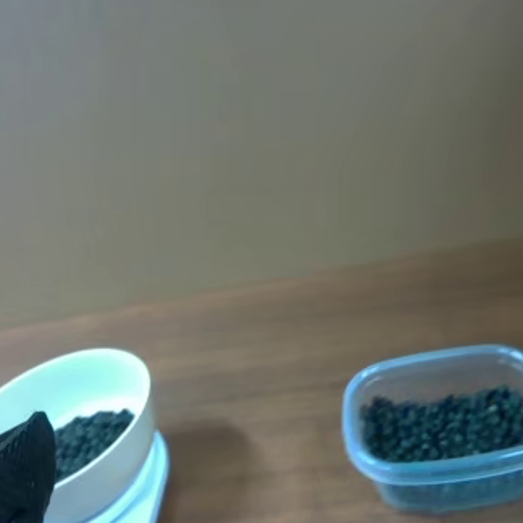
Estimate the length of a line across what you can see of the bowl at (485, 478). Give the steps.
True span ≈ 12.3 cm
Edge pixels: (444, 349), (467, 507)
Span in the image = √((467 − 444)² + (507 − 349)²) = 160 px
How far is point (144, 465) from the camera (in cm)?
45.0
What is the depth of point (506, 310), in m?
0.59
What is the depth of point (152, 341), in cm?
68.0
